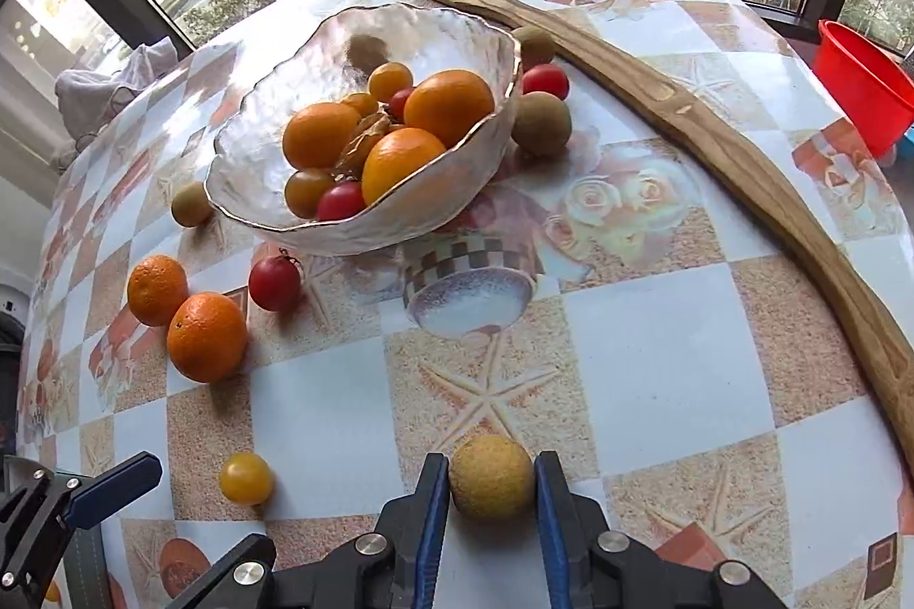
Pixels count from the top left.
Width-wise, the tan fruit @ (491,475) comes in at 2.3cm.
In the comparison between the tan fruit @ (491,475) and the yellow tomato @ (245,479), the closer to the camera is the tan fruit.
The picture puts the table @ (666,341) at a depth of 13.0cm.
